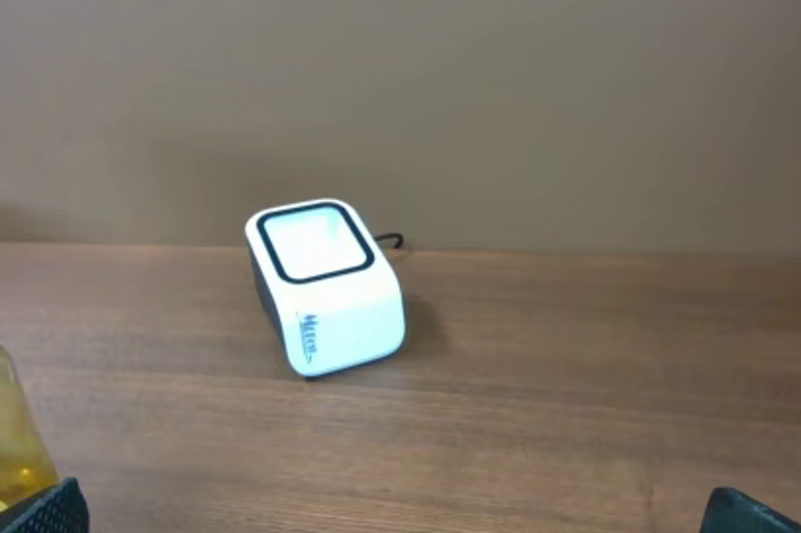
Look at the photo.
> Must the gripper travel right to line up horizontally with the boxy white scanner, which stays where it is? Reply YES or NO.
NO
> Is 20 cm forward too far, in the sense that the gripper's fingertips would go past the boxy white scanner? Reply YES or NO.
NO
